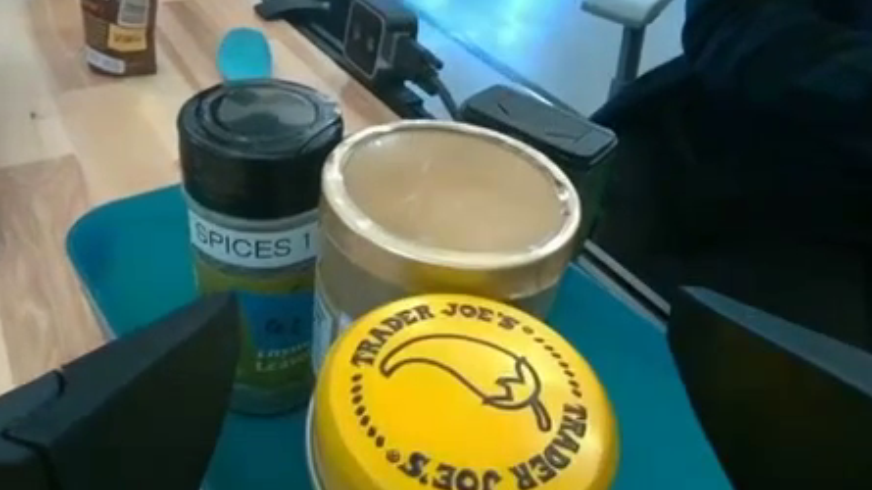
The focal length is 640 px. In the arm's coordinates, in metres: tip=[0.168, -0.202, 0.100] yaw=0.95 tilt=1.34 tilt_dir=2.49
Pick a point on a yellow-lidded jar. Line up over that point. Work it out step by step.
Yellow-lidded jar: at (451, 412)
Going straight down, the gripper lands at: (466, 320)
Gap right in the image ≈ -0.004 m
Gap up in the image ≈ -0.020 m
Image right, in the arm's axes = (cos(yaw), sin(yaw)) = (cos(0.95), sin(0.95)) = (0.582, 0.813)
Image up, in the arm's axes = (-sin(yaw), cos(yaw)) = (-0.813, 0.582)
Move = gap right * image right + gap up * image up = -0.004 * (0.582, 0.813) + (-0.020) * (-0.813, 0.582) = (0.014, -0.015) m
New position = tip + move = (0.168, -0.202) + (0.014, -0.015) = (0.182, -0.217) m
Length of the move = sqrt(0.014^2 + (-0.015)^2) = 0.021 m
Lined up already (within 0.02 m)? 0.021 >= 0.02, so no
